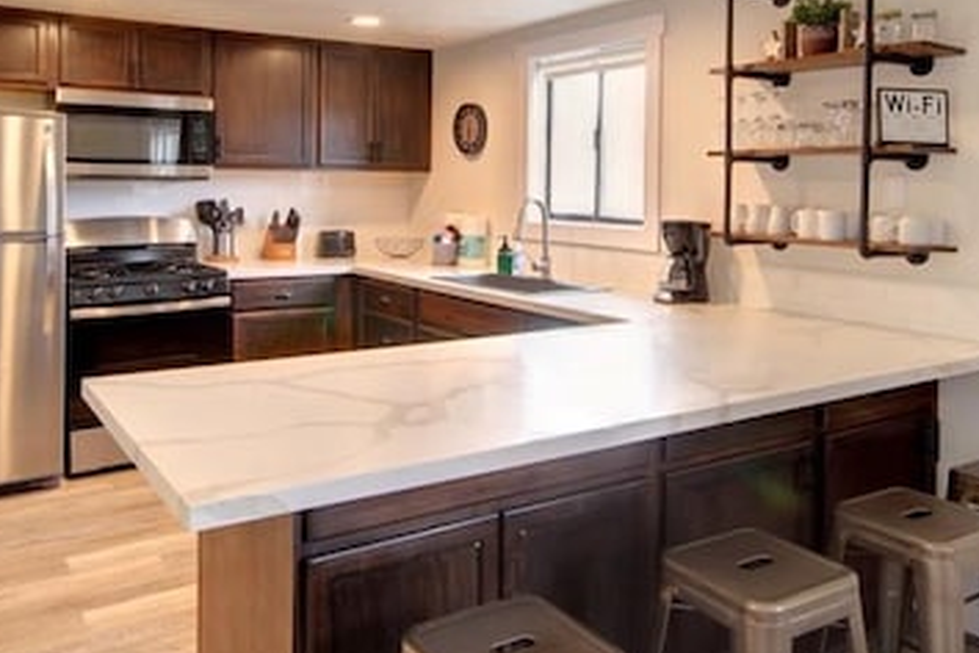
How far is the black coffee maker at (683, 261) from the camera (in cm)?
346.9
